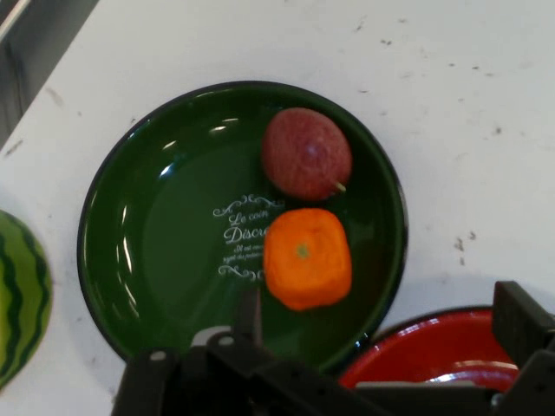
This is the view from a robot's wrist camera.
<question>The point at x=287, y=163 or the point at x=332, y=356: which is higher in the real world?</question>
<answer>The point at x=287, y=163.</answer>
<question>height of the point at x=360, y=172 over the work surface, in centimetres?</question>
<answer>About 1.7 cm.</answer>
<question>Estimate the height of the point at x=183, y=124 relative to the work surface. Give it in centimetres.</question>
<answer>About 1.7 cm.</answer>
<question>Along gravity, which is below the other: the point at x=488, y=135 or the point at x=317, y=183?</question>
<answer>The point at x=488, y=135.</answer>
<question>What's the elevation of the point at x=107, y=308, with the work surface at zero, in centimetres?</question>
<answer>About 2.5 cm.</answer>
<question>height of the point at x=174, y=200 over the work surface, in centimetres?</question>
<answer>About 0.0 cm.</answer>
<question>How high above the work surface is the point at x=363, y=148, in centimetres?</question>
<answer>About 2.9 cm.</answer>
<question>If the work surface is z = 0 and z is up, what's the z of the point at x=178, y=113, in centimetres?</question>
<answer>About 2.6 cm.</answer>
